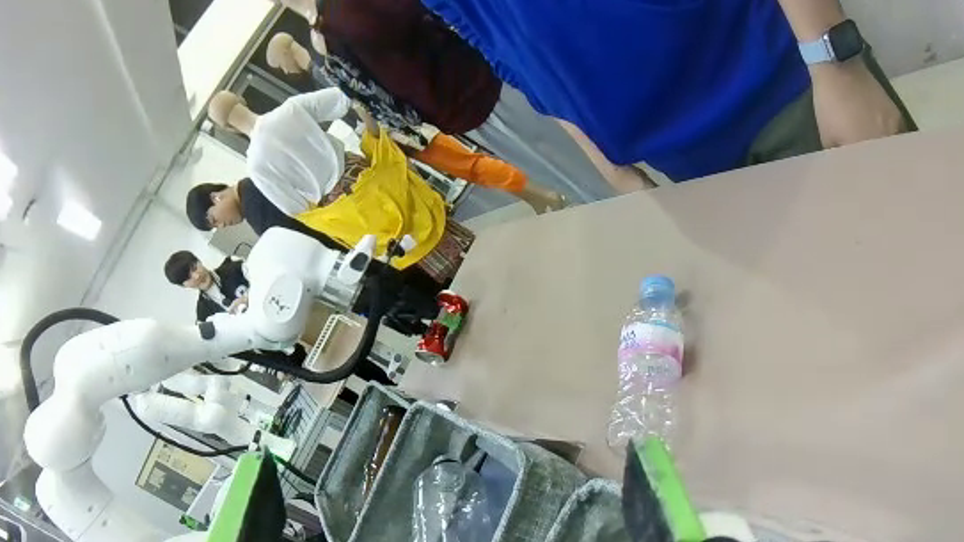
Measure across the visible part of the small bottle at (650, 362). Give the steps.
Real span ≈ 5.3 cm
Edge pixels: (618, 358), (682, 366)
Span in the image = sqrt((682 - 618)^2 + (366 - 358)^2) = 64 px
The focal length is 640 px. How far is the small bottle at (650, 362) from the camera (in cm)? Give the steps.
Depth = focal length * real span / span in the image = 640 * 5.3 / 64 = 53.0 cm
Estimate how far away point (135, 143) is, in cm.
433.7
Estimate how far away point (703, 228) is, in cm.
58.3
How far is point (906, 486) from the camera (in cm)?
27.4
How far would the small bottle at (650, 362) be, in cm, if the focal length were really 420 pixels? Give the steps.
Depth = focal length * real span / span in the image = 420 * 5.3 / 64 = 34.8 cm
